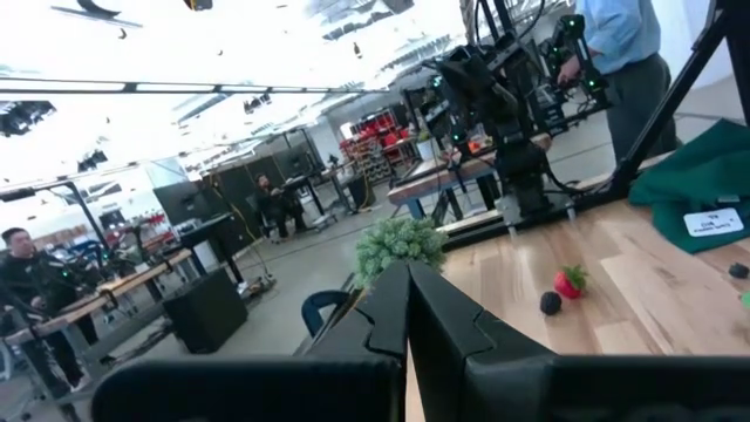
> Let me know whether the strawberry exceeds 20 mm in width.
Yes
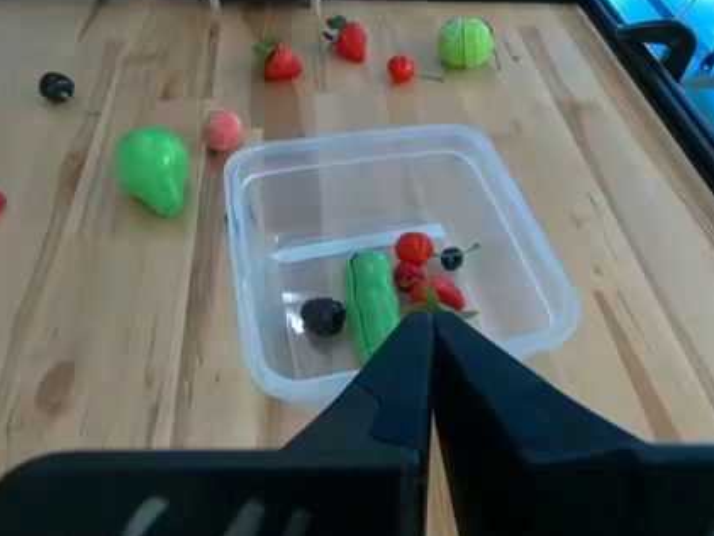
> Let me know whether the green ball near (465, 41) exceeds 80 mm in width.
No
